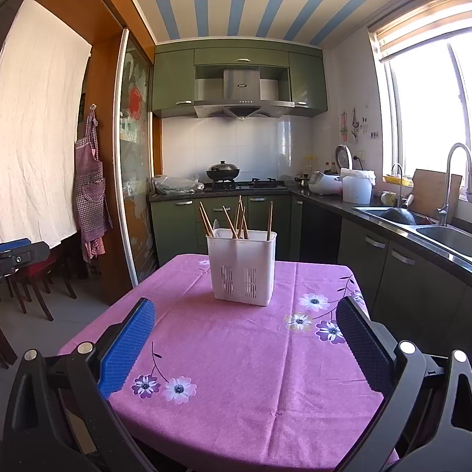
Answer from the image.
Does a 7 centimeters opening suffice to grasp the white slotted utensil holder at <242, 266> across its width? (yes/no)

no

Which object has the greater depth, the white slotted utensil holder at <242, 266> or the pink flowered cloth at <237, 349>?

white slotted utensil holder

